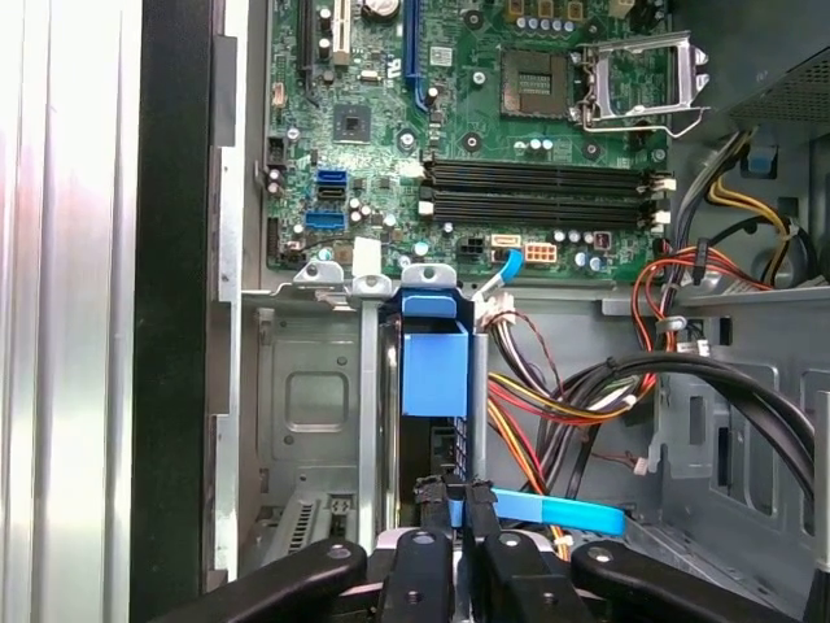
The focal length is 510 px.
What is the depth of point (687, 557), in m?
0.267
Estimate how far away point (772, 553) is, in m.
0.236
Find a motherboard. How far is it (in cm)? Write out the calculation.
Pixel: (424, 133)
Endpoints: (267, 140), (665, 140)
Apparent size = 665 - 267 = 398 px
Real size ~ 24.3 cm
Distance = focal length * real size / apparent size = 510 * 24.3 / 398 = 31.1 cm
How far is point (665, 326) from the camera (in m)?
0.294
